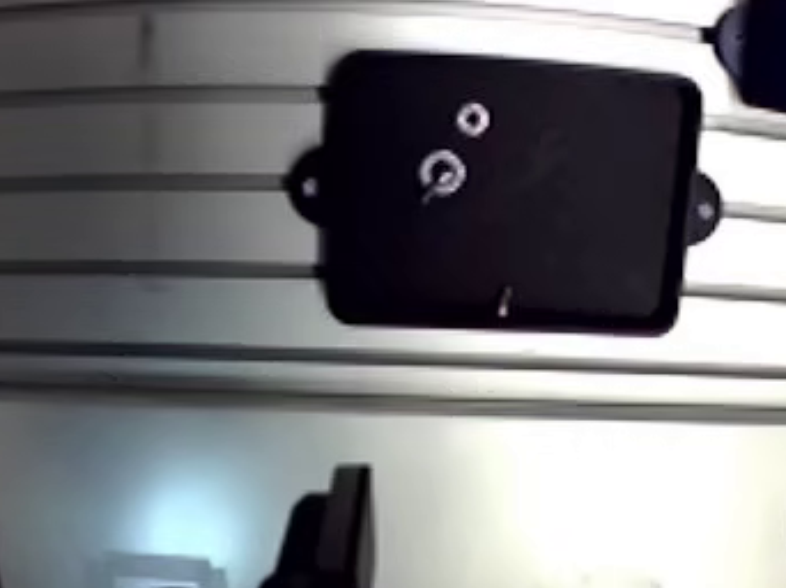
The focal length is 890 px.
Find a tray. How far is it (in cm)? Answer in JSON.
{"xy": [589, 262], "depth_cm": 49.1}
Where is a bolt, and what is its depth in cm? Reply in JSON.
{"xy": [442, 173], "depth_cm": 46.7}
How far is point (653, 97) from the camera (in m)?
0.46
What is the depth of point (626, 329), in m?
0.50
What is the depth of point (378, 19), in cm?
44.2
